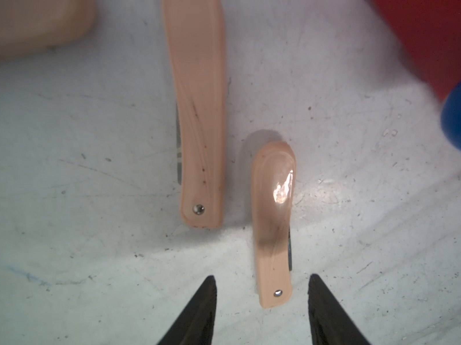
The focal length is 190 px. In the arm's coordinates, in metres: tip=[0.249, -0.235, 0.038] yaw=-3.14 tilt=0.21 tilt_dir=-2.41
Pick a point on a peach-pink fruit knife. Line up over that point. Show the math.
Peach-pink fruit knife: pixel (272, 215)
Going straight down, the gripper lands at: (247, 248)
Error right in the image ≈ 0.012 m
Error up in the image ≈ 0.026 m
Image right, in the arm's axes = (cos(yaw), sin(yaw)) = (cos(-3.14), sin(-3.14)) = (-1.000, -0.002)
Image up, in the arm's axes = (-sin(yaw), cos(yaw)) = (0.002, -1.000)
Move = error right × image right + error up × image up = 0.012 × (-1.000, -0.002) + 0.026 × (0.002, -1.000) = (-0.012, -0.026) m
New position = tip + move = (0.249, -0.235) + (-0.012, -0.026) = (0.237, -0.261) m
Length of the move = √((-0.012)² + (-0.026)²) = 0.029 m
Already lined up (within 0.02 m)? 0.029 ≥ 0.02, so no
